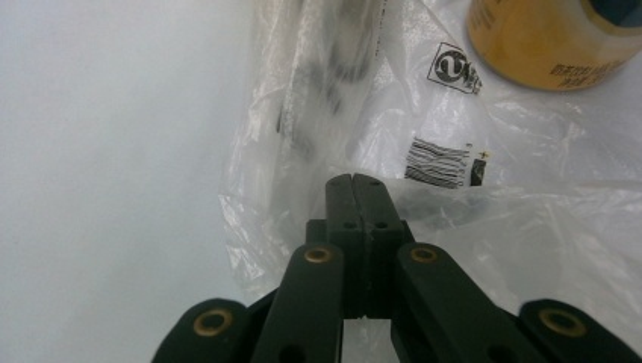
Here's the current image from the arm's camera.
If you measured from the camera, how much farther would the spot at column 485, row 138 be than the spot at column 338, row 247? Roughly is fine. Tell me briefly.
Looks like 6cm.
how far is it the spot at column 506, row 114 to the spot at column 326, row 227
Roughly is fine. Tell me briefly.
It comes to 11cm.
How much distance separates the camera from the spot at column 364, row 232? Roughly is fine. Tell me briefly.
It's roughly 8cm from the lens.
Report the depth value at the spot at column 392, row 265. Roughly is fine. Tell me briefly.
That's 8cm.
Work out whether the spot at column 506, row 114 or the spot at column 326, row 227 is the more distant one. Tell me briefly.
The spot at column 506, row 114 sits farther back.
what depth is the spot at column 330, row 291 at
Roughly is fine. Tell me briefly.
About 6cm from the camera.
